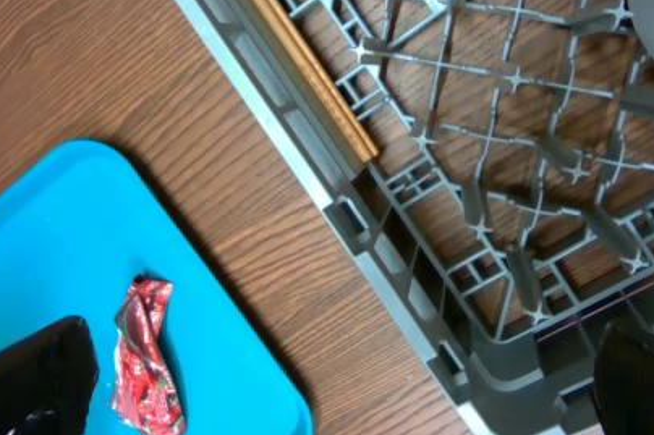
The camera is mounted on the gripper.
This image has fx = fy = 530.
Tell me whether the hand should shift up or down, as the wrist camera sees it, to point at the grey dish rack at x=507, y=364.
down

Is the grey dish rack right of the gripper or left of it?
right

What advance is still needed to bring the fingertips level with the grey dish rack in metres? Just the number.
0.166

